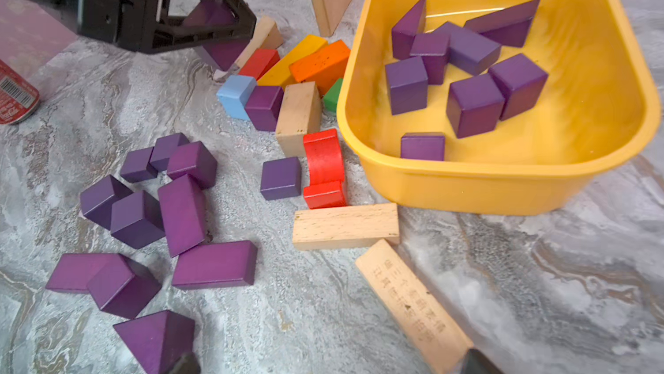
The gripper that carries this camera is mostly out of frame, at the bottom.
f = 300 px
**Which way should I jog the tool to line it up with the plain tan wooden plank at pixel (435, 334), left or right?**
Right, I think.

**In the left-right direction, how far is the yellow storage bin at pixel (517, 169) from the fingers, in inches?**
3.6 inches right, approximately.

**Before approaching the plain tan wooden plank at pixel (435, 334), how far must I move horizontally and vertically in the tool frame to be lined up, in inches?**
Shift 2.3 inches right and 1.8 inches down.

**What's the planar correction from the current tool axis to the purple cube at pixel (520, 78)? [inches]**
You'd move 5.4 inches right and 2.5 inches up.

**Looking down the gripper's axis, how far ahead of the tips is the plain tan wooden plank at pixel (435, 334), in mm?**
Something like 52 millimetres.

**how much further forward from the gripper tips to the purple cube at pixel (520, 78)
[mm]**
Roughly 164 millimetres ahead of the tips.

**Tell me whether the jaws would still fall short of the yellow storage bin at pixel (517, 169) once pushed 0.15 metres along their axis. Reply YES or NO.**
NO

